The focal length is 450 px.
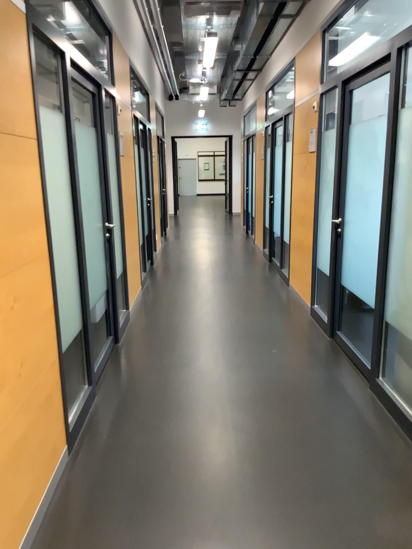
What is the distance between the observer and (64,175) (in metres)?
2.43

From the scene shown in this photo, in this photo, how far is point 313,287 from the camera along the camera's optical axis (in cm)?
441

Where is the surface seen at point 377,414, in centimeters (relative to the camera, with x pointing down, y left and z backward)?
(83, -101, -269)

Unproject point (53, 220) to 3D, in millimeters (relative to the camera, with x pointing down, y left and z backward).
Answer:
(-255, 752, -2232)

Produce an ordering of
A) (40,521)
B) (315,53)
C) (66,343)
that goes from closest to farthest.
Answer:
(40,521) → (66,343) → (315,53)

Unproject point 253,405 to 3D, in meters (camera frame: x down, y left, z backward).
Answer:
(0.82, -0.29, -2.82)

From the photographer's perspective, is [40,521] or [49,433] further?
[49,433]

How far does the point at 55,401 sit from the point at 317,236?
2894mm

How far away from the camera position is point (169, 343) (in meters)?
3.86

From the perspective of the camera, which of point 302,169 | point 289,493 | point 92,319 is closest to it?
point 289,493

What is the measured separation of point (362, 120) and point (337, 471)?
2.22 meters

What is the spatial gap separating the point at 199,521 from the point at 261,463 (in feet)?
1.59

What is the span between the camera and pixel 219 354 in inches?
142

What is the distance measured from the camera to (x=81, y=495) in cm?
206

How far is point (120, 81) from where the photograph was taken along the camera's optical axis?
4.14 metres

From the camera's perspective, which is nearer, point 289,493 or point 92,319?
point 289,493

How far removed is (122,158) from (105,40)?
3.17 ft

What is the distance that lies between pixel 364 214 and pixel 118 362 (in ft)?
6.91

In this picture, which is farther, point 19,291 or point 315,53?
point 315,53

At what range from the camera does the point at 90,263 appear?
10.1ft

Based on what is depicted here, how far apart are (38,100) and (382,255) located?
6.49ft

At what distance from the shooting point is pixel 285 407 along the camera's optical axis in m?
2.79

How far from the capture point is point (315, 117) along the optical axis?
4176 mm
